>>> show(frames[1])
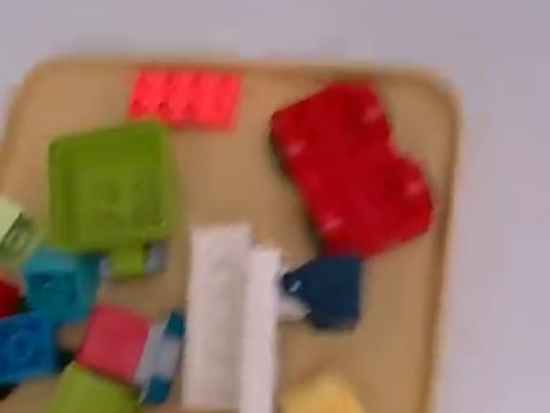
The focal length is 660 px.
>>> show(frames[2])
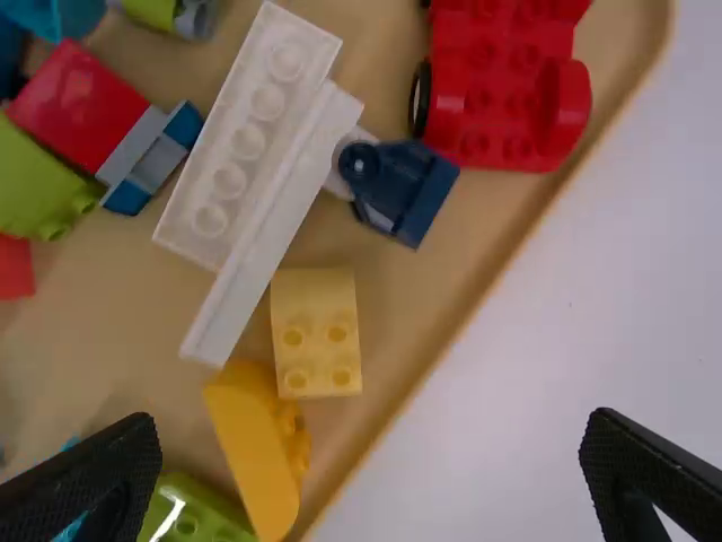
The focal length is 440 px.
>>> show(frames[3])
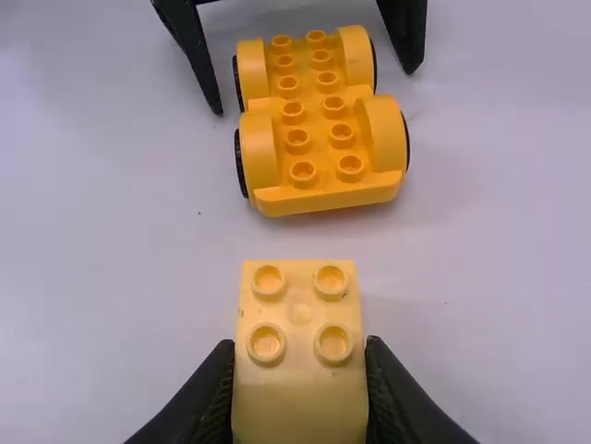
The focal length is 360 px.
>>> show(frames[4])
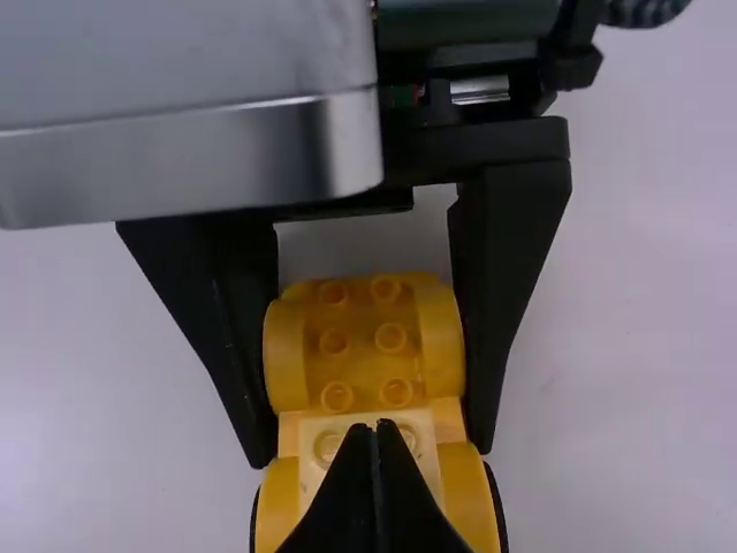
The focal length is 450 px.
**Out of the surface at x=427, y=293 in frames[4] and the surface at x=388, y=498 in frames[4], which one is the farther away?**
surface at x=427, y=293 in frames[4]

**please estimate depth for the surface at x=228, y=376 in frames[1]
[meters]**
0.326

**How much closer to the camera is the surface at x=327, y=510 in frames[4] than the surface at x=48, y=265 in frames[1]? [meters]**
0.289

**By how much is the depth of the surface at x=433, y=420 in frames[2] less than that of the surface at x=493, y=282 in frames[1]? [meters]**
0.151

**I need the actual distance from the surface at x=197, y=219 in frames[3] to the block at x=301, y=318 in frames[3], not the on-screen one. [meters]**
0.070

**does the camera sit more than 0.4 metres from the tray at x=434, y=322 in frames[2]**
no

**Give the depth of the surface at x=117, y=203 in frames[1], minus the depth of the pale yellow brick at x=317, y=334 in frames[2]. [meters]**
0.193

